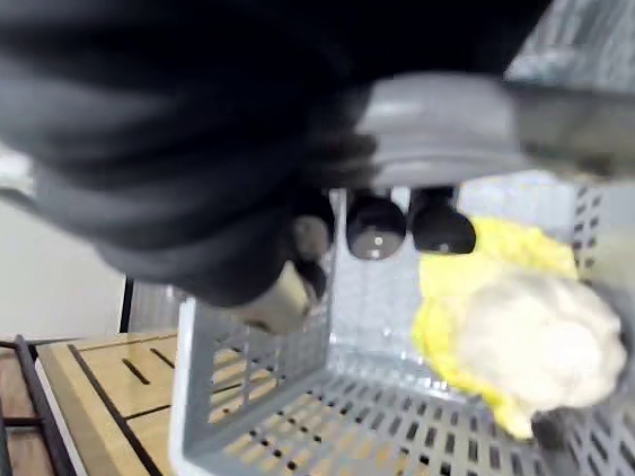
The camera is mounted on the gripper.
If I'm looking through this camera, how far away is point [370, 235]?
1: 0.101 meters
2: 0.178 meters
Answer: 1: 0.101 meters
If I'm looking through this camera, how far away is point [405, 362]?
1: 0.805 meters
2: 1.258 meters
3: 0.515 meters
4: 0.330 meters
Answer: 4: 0.330 meters
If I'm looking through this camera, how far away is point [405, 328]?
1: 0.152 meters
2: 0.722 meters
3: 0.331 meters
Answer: 3: 0.331 meters
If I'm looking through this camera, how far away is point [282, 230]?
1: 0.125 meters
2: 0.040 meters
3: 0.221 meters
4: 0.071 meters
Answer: 4: 0.071 meters
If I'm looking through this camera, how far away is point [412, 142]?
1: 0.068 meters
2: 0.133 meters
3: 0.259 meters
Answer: 1: 0.068 meters
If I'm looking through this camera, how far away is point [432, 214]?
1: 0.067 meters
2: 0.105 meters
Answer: 2: 0.105 meters
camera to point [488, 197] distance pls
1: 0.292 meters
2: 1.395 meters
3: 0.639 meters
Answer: 1: 0.292 meters
